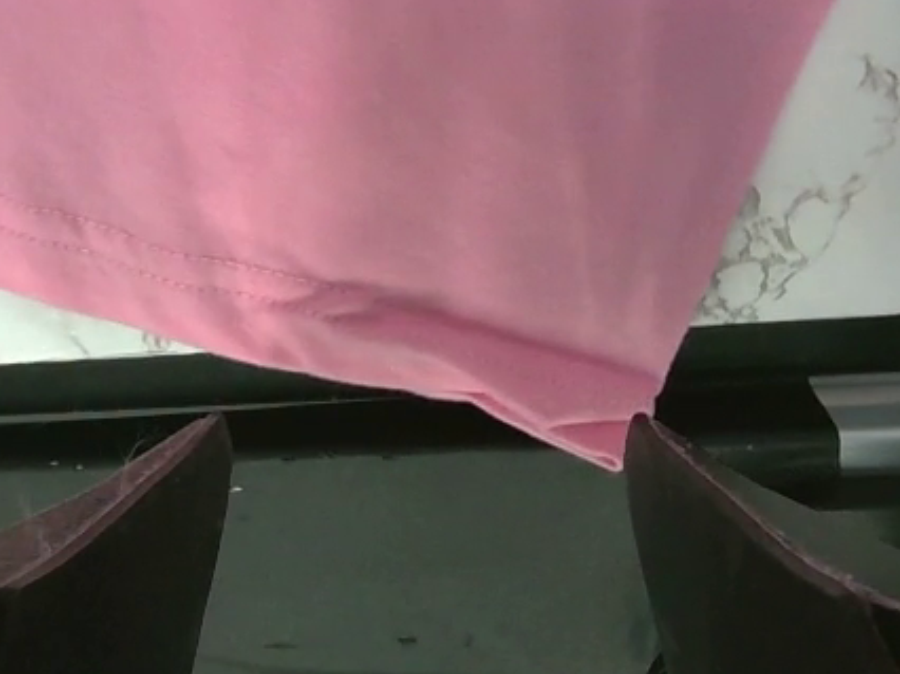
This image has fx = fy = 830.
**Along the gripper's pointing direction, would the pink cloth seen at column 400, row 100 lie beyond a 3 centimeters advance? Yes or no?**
Yes

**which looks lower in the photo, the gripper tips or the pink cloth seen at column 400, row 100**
In the photo, the gripper tips appear lower than the pink cloth seen at column 400, row 100.

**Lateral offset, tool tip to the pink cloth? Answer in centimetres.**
Looks like 0.4 centimeters left.

